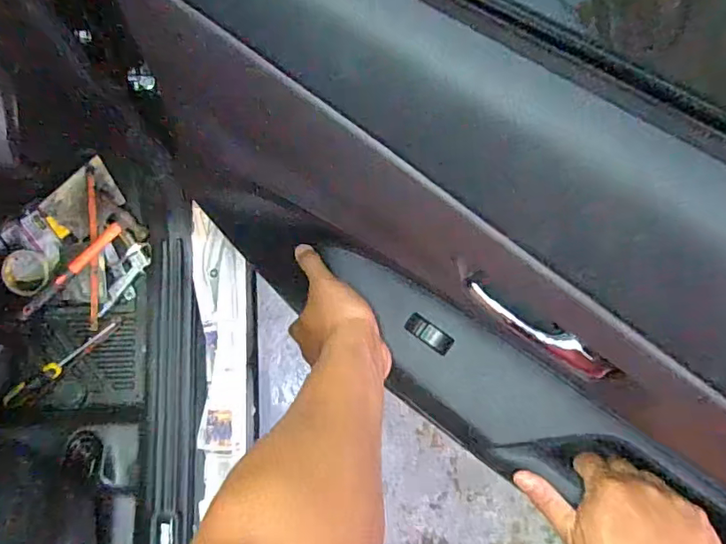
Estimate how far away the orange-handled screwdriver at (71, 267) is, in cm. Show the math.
Edges: (21, 319), (120, 225)
True size across the line of sight ~ 25.5 cm
Apparent size = sqrt((120 - 21)**2 + (319 - 225)**2) = 137 px
Focal length ~ 530 px
Distance = focal length * true size / apparent size = 530 * 25.5 / 137 = 98.6 cm
